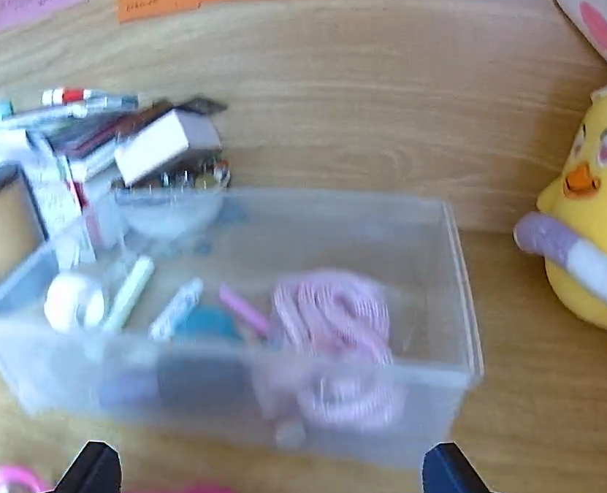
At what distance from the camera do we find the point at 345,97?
0.387 meters

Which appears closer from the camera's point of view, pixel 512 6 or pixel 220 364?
pixel 220 364

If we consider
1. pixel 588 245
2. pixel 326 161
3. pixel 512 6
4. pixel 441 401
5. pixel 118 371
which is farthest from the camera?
pixel 326 161

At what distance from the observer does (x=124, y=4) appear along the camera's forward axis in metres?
0.379

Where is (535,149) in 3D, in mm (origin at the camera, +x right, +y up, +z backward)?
(206, 95, -361)

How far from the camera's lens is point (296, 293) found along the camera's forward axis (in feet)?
0.903

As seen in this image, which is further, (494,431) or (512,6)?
(512,6)

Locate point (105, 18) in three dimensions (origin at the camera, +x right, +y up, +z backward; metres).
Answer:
(-0.193, 0.245, -0.391)

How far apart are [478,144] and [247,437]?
0.310 m

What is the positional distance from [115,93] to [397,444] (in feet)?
1.403

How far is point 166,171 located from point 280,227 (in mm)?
139

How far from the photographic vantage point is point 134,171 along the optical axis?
37.8cm

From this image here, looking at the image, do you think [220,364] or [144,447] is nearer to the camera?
[220,364]

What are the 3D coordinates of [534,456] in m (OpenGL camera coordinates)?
(0.127, -0.106, -0.200)

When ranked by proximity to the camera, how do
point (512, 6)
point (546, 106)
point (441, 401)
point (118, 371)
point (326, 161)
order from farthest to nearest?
point (326, 161)
point (546, 106)
point (512, 6)
point (118, 371)
point (441, 401)

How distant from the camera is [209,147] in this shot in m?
0.403

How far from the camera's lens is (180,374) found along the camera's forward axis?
0.633ft

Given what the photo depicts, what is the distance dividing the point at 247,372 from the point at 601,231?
22.5 centimetres

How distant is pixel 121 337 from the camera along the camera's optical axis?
186mm

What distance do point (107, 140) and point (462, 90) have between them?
314 millimetres

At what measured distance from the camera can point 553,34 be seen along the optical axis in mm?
306

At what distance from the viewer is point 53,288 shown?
0.260 metres
